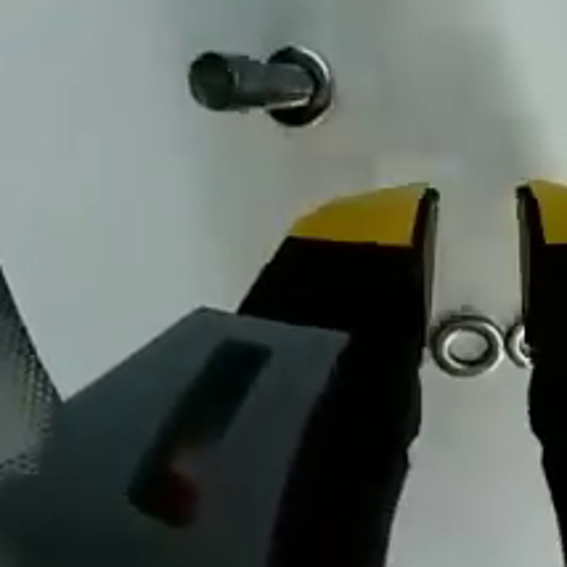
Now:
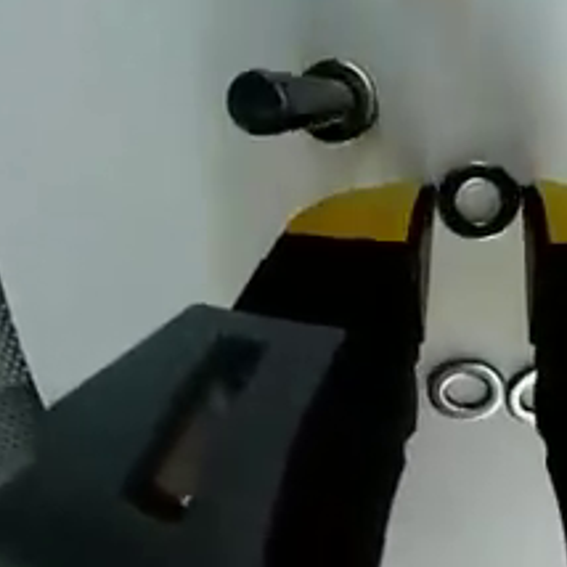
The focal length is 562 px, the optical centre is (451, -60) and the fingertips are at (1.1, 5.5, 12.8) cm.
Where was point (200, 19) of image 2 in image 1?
[158, 19]
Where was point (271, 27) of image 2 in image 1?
[224, 19]
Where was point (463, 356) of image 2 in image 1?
[464, 312]
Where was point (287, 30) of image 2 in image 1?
[242, 22]
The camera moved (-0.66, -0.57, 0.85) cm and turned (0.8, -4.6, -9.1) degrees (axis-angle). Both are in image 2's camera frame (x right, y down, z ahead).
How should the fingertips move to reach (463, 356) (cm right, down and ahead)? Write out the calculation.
Match in image 1: (464, 312)
Lens distortion: too large to triangulate
Depth ≈ 11.3 cm
Right of the camera ≈ 0.3 cm
Down from the camera ≈ 10.5 cm
From the fingertips = (right, down, depth) - fingertips = (0.3, 10.5, 11.3) - (1.1, 5.5, 12.8) = (-0.8, 5.0, -1.5) cm
Between the fingers? no
